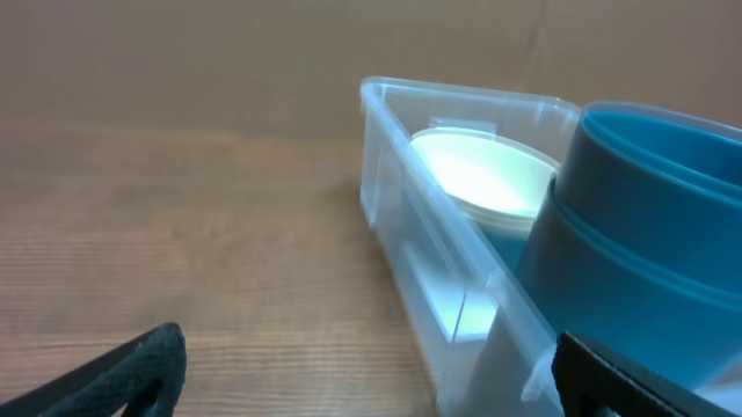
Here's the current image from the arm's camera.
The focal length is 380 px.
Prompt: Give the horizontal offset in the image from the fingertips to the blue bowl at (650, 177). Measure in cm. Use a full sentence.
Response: To line the gripper up with the blue bowl at (650, 177), it needs to move 8.7 cm right.

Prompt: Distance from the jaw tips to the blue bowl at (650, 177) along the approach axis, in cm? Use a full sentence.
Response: The axial distance from the jaws to the blue bowl at (650, 177) is 3.8 cm.

